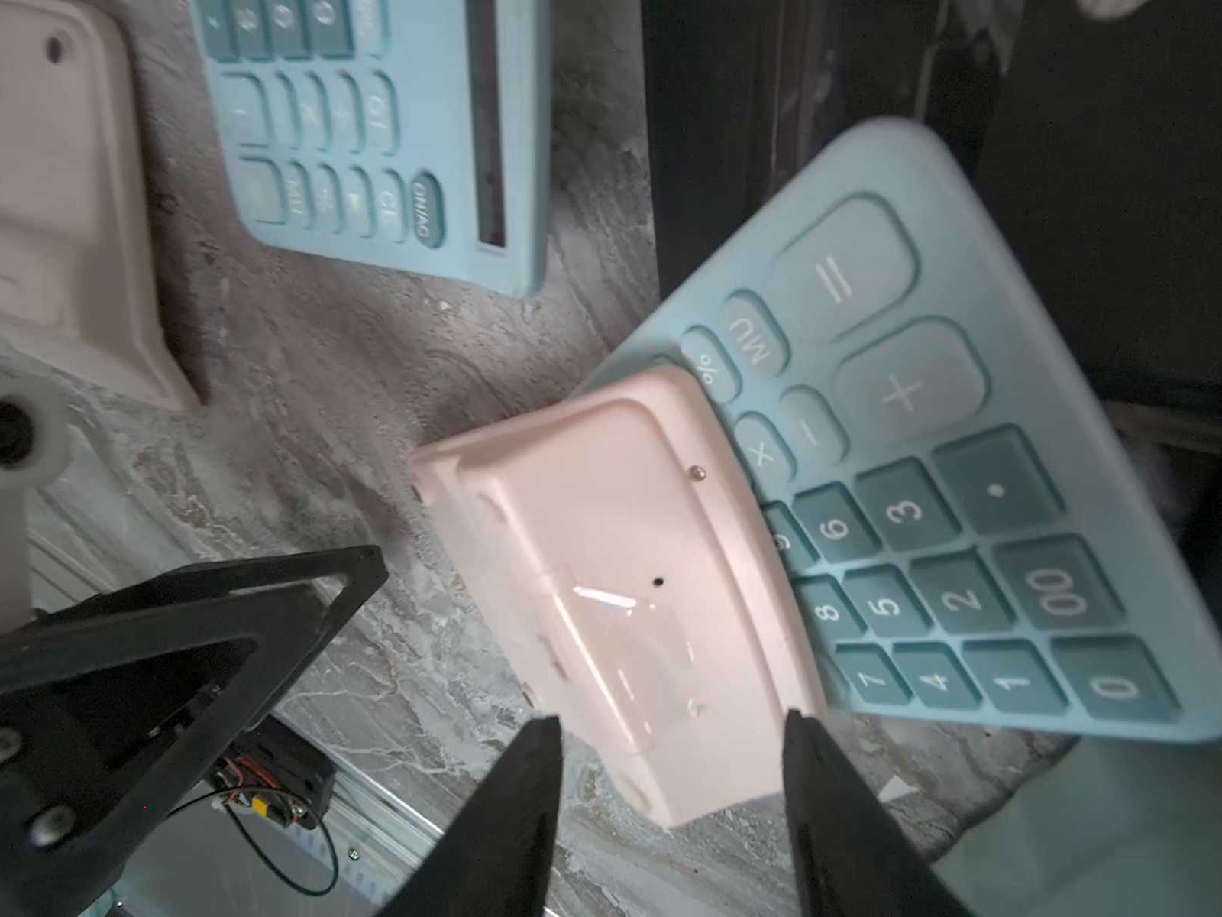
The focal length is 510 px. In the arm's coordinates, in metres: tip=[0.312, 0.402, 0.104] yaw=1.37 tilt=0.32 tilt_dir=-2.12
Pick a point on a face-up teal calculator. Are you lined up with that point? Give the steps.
Face-up teal calculator: at (948, 491)
Spot straight below the gripper: (714, 645)
Offset right in the picture ≈ 0.043 m
Offset up in the picture ≈ 0.041 m
Picture right, in the arm's axes = (cos(yaw), sin(yaw)) = (cos(1.37), sin(1.37)) = (0.199, 0.980)
Picture up, in the arm's axes = (-sin(yaw), cos(yaw)) = (-0.980, 0.199)
Move = offset right × picture right + offset up × picture up = 0.043 × (0.199, 0.980) + 0.041 × (-0.980, 0.199) = (-0.032, 0.050) m
New position = tip + move = (0.312, 0.402) + (-0.032, 0.050) = (0.280, 0.452) m
Distance to move = √((-0.032)² + 0.050²) = 0.059 m
Lined up (within 0.02 m)? 0.059 ≥ 0.02, so no
